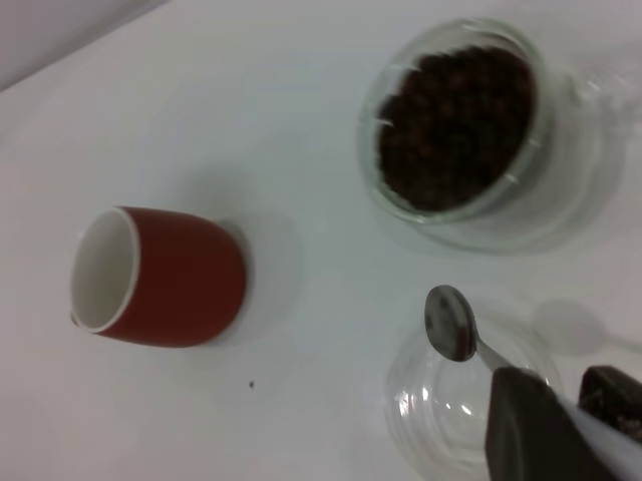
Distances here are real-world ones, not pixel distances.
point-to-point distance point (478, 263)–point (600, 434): 206mm
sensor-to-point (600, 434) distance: 117mm
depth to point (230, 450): 407mm
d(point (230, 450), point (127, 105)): 330mm
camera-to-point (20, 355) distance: 613mm
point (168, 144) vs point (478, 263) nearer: point (478, 263)
